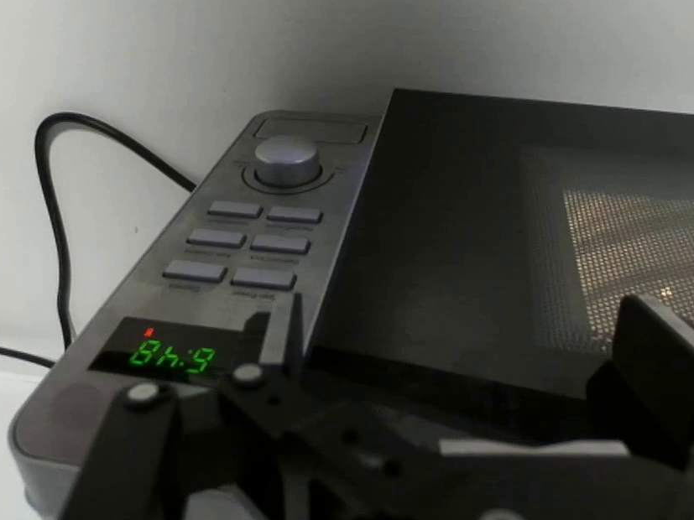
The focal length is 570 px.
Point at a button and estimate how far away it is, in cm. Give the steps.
Pixel: (264, 278)
Edge pixels: (234, 275), (295, 282)
Size in pixels = √((295 − 234)² + (282 − 275)²) = 61 px
True size ≈ 2.3 cm
Distance = focal length × true size / size in pixels = 570 × 2.3 / 61 = 21.5 cm
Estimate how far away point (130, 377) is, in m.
0.176
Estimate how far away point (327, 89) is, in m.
0.345
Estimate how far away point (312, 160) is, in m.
0.270
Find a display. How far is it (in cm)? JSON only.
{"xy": [171, 356], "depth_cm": 18.3}
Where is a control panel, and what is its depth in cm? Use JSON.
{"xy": [217, 296], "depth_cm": 20.5}
